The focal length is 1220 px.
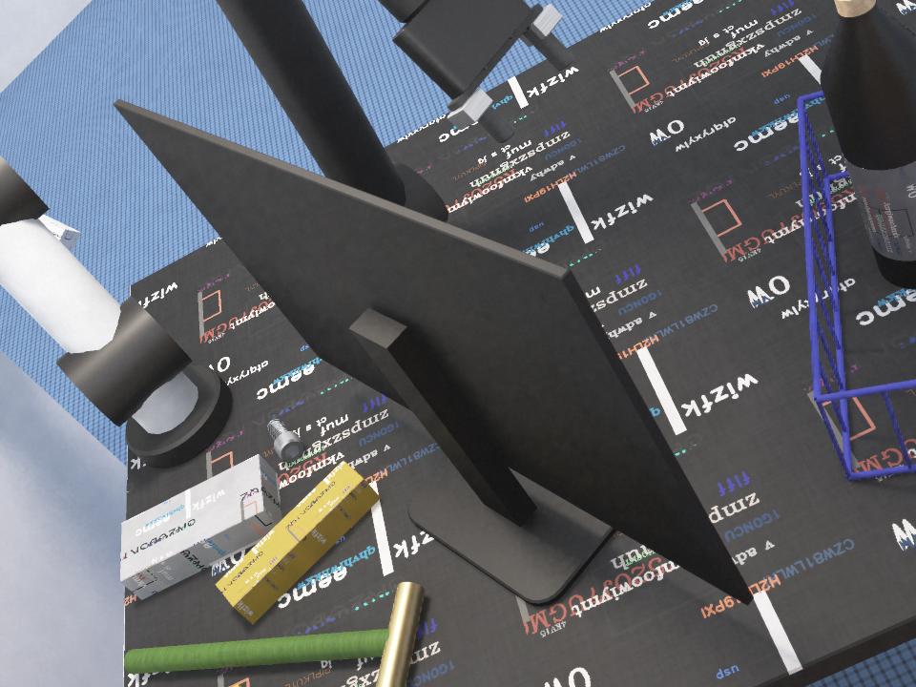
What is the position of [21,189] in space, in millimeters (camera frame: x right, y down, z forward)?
(-478, -169, 1331)

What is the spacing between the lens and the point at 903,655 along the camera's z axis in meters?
1.56

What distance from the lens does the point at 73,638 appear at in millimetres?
1654

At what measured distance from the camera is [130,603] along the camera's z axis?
134.5cm

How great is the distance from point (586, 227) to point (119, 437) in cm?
154.5

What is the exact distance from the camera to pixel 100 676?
167.1cm

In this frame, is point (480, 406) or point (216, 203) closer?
point (480, 406)

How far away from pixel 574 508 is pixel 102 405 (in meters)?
0.57

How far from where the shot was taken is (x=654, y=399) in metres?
1.20

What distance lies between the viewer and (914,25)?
1.39 metres

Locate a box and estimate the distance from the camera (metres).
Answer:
(298, 542), 1.235 metres

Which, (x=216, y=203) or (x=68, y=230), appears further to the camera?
(x=68, y=230)

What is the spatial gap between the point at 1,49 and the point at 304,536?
141.62 inches

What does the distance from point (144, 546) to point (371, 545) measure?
0.27 metres

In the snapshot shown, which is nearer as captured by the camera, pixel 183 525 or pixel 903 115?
pixel 903 115

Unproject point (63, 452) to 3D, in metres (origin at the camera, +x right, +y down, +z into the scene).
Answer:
(-0.605, 0.168, 1.865)

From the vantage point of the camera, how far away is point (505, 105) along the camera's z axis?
1.66 metres

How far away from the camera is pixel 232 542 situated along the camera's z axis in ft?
4.29
